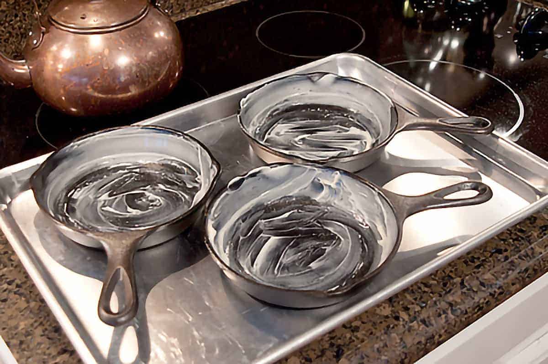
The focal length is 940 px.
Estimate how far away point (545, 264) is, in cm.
82.3
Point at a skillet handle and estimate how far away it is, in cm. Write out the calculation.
Location: (439, 198)
Edges: (393, 205), (491, 191)
Size in the image = sqrt((491 - 393)^2 + (205 - 191)^2) = 99 px
True size ≈ 8.5 cm
Depth = focal length * true size / size in the image = 940 * 8.5 / 99 = 80.7 cm
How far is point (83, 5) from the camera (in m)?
0.93
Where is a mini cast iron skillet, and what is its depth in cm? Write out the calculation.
Location: (313, 231)
Edges: (208, 246), (490, 196)
Size in the image = sqrt((490 - 208)^2 + (246 - 196)^2) = 286 px
True size ≈ 24.7 cm
Depth = focal length * true size / size in the image = 940 * 24.7 / 286 = 81.2 cm
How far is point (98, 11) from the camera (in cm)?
92.5
